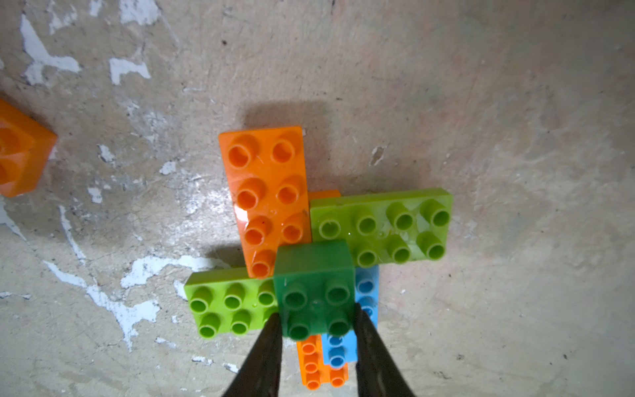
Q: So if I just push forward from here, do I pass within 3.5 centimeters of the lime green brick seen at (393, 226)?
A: no
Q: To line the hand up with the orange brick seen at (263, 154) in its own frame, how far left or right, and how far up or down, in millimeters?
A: left by 21 millimeters, up by 63 millimeters
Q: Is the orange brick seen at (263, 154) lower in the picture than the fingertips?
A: no
